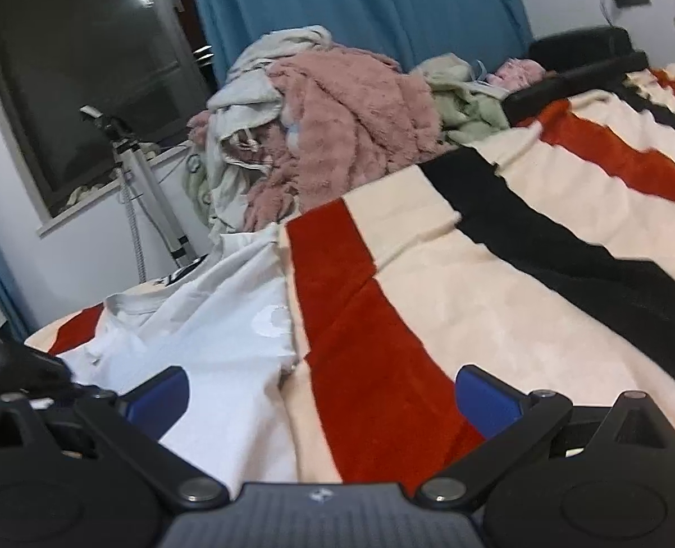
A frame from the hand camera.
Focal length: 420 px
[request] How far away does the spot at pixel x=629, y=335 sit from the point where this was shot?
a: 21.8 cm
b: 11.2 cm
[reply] a
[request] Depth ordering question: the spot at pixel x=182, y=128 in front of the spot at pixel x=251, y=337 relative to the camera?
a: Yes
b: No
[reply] b
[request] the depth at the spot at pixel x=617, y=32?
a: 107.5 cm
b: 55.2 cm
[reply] a
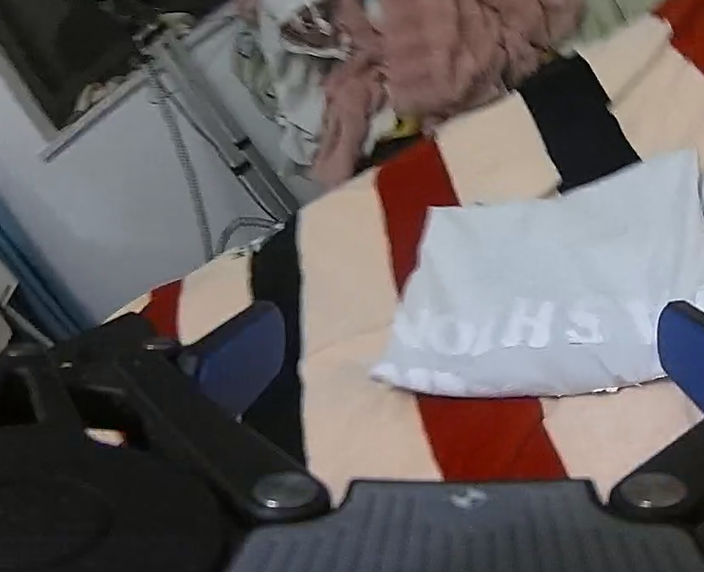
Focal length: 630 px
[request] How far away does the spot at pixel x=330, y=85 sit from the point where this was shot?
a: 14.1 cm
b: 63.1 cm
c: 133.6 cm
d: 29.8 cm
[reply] c
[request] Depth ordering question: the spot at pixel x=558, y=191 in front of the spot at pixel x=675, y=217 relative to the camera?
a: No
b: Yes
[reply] a
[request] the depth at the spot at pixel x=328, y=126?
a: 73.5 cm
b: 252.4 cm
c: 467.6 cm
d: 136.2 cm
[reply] d
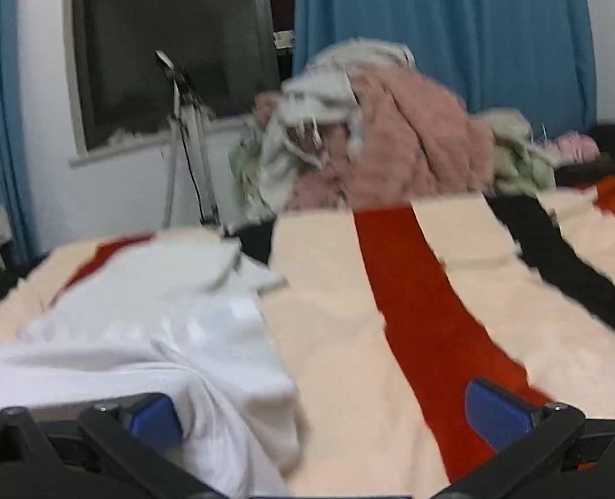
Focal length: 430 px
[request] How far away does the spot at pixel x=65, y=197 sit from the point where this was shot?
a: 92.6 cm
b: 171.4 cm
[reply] b
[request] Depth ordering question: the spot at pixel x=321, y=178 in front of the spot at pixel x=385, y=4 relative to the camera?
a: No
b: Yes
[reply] b
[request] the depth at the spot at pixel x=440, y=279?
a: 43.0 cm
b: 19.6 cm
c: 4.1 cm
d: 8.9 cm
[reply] a
